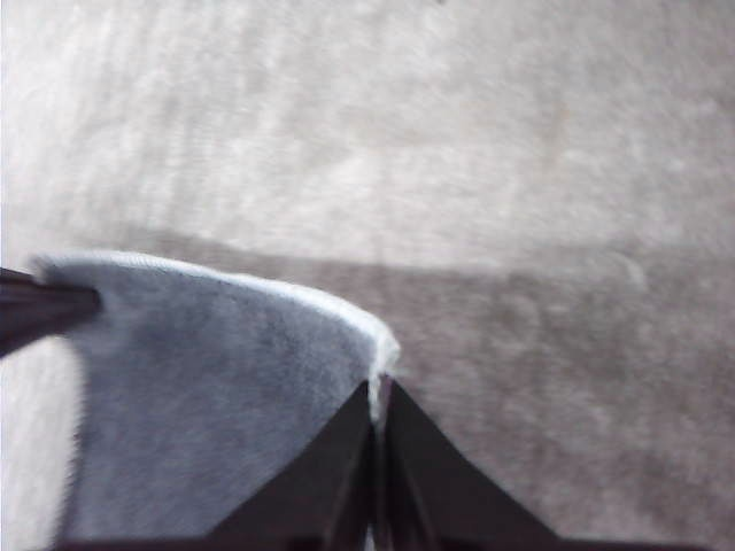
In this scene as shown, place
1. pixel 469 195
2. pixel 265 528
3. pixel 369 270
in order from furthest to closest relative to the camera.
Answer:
pixel 369 270 > pixel 469 195 > pixel 265 528

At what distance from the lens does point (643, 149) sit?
11.5 cm

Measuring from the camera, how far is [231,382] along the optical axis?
0.645 ft

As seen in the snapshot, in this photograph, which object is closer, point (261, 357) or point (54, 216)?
point (261, 357)

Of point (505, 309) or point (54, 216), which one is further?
point (54, 216)

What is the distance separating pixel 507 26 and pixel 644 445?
111 millimetres

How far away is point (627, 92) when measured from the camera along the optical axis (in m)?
0.119

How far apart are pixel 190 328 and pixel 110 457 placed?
0.084 metres

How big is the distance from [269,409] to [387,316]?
60 millimetres

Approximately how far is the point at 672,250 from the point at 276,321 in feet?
0.403

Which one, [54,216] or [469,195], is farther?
[54,216]

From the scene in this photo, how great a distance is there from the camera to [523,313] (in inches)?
5.02

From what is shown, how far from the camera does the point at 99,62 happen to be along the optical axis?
1.177 ft

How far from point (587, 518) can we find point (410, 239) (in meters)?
0.083

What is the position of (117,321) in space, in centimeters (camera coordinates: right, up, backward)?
(-11.8, -2.2, -23.7)

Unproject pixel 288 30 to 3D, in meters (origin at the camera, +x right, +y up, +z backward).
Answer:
(-0.036, 0.100, -0.213)

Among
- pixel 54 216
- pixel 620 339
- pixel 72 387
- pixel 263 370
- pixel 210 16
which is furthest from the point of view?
pixel 54 216

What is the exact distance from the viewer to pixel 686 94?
11.1 cm

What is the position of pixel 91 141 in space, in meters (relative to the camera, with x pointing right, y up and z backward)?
(-0.187, 0.087, -0.342)

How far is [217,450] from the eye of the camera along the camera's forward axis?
0.642 ft

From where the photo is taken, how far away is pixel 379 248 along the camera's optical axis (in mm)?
162

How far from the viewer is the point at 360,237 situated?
16.8cm

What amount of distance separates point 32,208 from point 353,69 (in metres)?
0.337
